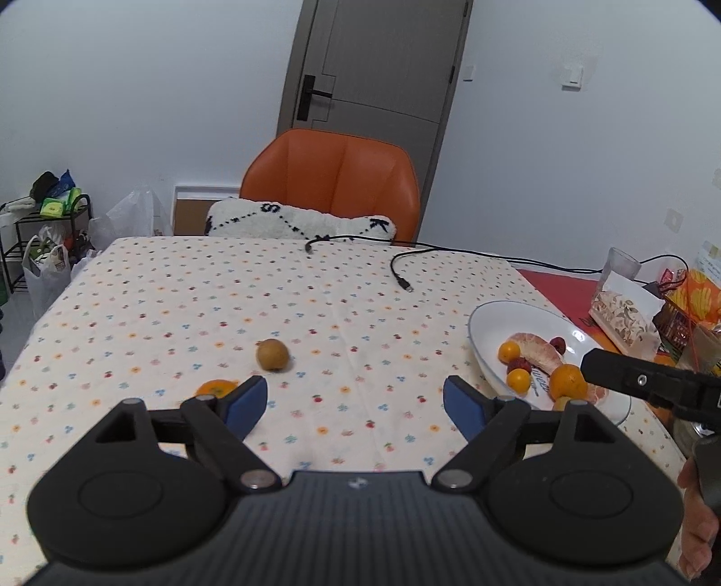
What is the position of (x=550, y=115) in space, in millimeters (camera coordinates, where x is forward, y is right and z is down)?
(963, 724, -696)

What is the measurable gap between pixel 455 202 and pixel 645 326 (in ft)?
4.37

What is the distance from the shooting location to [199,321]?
30.6 cm

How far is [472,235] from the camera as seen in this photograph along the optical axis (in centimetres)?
147.1

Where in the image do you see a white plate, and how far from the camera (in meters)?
(490, 315), 0.364 meters

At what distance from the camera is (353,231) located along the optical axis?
2.656ft

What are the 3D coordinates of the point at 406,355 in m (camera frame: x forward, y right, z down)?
(0.326, 0.048, 0.054)

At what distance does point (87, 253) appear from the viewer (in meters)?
1.19

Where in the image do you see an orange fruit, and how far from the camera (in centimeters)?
(216, 387), 20.2 centimeters

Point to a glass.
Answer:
(621, 266)

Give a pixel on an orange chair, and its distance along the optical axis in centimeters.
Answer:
[331, 176], 88.4 centimeters

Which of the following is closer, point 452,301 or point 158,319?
point 158,319

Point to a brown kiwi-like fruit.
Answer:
(272,354)

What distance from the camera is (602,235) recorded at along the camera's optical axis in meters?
0.83

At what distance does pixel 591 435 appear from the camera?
7.5 cm

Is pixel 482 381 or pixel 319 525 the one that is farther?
pixel 482 381

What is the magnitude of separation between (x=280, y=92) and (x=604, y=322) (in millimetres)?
1589

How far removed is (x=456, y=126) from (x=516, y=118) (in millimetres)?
464

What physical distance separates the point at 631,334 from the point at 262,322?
532mm

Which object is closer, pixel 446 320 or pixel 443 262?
pixel 446 320

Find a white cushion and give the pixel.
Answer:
(299,222)

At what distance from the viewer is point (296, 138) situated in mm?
851

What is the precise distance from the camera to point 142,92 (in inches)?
44.54
